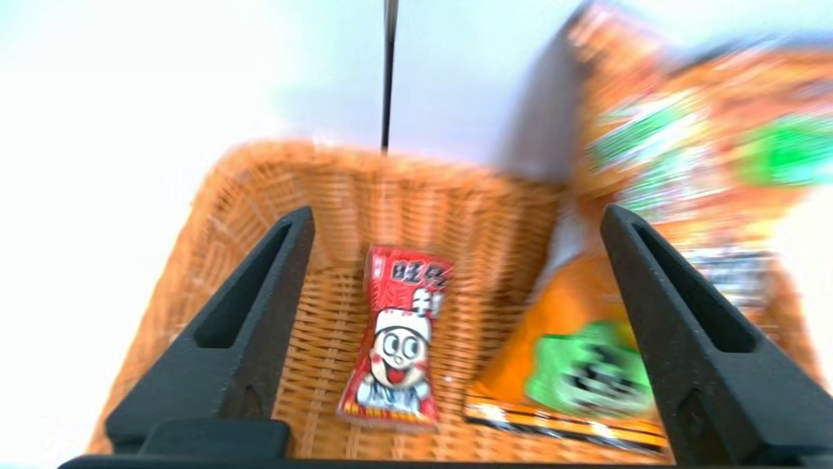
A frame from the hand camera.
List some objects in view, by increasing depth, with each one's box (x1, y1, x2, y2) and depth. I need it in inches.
orange snack bag: [464, 253, 666, 451], 7.4 in
red candy packet: [337, 246, 452, 430], 7.7 in
brown wicker basket: [89, 142, 666, 463], 9.2 in

